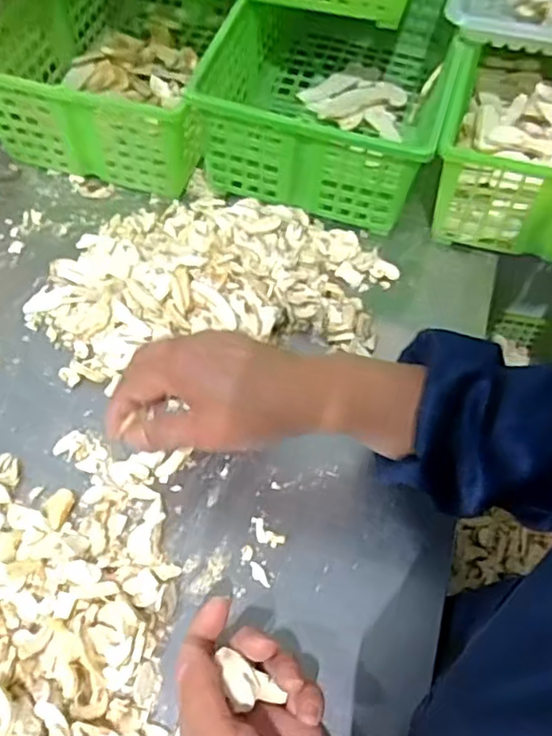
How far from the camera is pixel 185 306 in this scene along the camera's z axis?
54.6 centimetres

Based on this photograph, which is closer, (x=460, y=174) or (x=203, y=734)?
(x=203, y=734)

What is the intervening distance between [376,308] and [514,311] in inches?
23.12

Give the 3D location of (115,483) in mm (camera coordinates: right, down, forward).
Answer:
(-120, 89, 459)

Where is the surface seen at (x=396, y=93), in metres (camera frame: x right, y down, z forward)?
(0.126, -0.284, 0.728)

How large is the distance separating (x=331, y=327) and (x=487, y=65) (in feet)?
1.379

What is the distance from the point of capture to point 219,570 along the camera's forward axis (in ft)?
1.395

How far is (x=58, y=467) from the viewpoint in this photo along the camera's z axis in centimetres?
47.1

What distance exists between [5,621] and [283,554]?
0.190 metres

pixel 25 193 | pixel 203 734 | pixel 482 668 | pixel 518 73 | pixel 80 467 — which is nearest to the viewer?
pixel 482 668

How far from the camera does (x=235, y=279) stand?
55.2 cm

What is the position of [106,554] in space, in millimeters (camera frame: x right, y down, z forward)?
(-119, 133, 424)

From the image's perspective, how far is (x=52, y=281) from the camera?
567 mm

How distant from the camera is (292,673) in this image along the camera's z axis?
1.112ft

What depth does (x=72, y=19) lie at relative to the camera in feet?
2.479

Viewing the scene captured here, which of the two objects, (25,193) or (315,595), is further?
(25,193)

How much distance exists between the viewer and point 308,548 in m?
0.438

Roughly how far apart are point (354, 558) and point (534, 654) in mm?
207

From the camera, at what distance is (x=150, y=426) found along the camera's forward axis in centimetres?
41.7

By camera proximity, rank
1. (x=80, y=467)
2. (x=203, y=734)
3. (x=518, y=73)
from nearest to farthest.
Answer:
(x=203, y=734)
(x=80, y=467)
(x=518, y=73)

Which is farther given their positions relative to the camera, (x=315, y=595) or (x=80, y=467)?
(x=80, y=467)

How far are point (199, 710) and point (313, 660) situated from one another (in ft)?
0.344

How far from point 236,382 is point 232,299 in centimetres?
16.5
